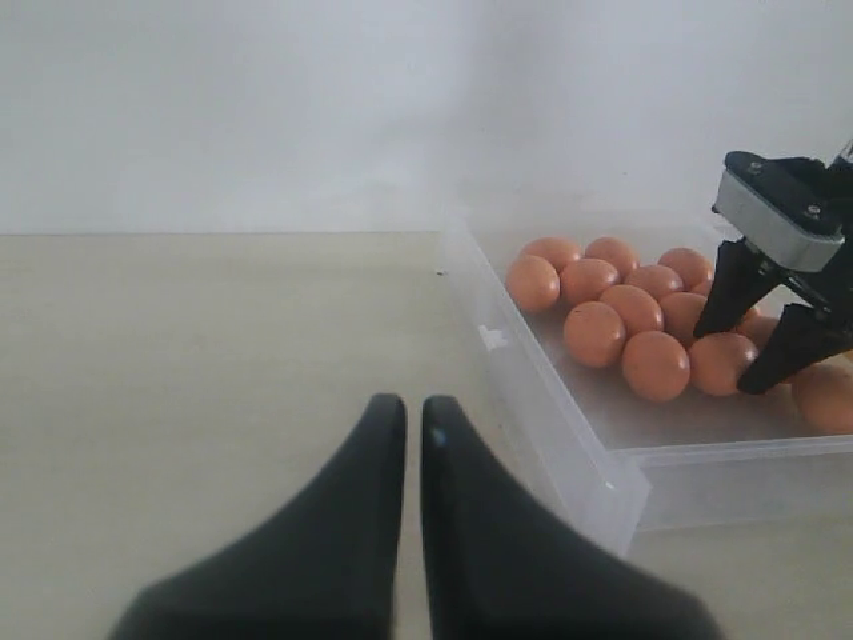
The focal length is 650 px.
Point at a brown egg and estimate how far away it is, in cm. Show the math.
Pixel: (656, 363)
Endpoints: (655, 331), (655, 400)
Size in pixels = 400 - 331 = 69 px
Real size ≈ 4.3 cm
Depth = focal length × real size / size in pixels = 650 × 4.3 / 69 = 40.5 cm
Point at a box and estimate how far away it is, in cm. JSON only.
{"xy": [623, 466], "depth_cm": 28.2}
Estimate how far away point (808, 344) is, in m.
0.361
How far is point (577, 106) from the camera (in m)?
0.646
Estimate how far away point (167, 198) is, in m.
0.631
